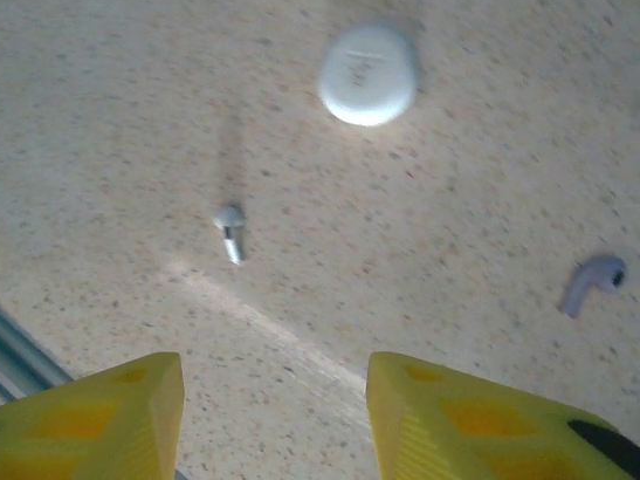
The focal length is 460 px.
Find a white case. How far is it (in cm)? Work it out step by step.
Position in the image: (367, 73)
Edge pixels: (368, 25), (368, 125)
Size in the image = 125 − 25 = 100 px
True size ≈ 4.8 cm
Depth = focal length × true size / size in the image = 460 × 4.8 / 100 = 22.1 cm
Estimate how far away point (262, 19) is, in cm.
26.0
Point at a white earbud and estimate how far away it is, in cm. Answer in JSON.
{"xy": [231, 232], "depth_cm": 25.7}
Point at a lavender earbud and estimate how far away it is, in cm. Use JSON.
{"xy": [591, 281], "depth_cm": 20.1}
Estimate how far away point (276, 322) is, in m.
0.259
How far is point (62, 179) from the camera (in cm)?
32.0
